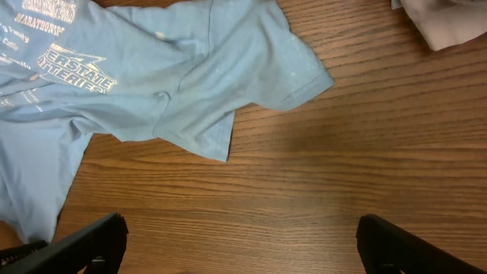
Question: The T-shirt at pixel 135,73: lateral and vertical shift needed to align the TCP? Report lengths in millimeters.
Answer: left 135 mm, up 14 mm

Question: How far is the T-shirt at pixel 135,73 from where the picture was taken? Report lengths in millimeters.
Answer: 310 mm

